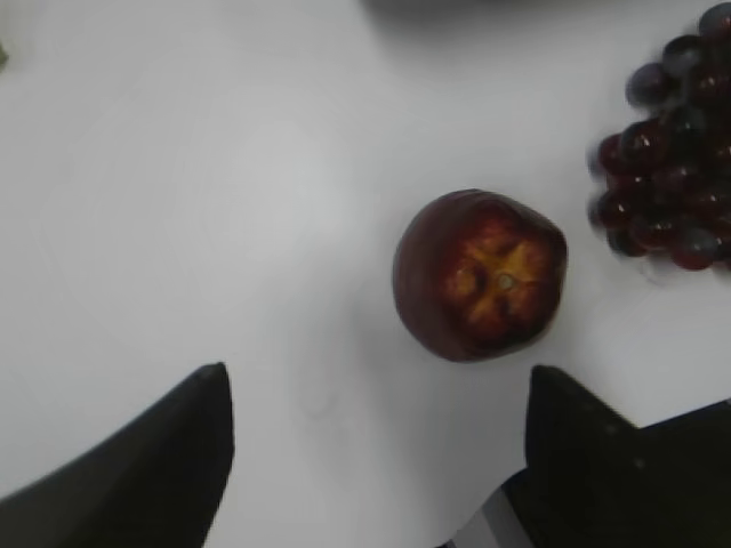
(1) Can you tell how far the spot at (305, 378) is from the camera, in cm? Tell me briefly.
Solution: The range from the camera to the spot at (305, 378) is 28.0 cm.
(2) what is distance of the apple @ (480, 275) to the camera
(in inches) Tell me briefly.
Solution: In camera coordinates, the apple @ (480, 275) has a depth of 8.2 in.
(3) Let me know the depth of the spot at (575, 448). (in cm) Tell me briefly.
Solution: The spot at (575, 448) sits 9.5 cm from the camera.
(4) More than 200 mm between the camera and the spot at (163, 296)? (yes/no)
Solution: yes
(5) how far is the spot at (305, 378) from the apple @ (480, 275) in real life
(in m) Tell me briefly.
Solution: The segment joining the apple @ (480, 275) and the spot at (305, 378) has a length of 0.116 m.
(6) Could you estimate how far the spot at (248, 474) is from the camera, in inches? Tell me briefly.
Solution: Measured from the camera, the spot at (248, 474) is 11.2 in away.
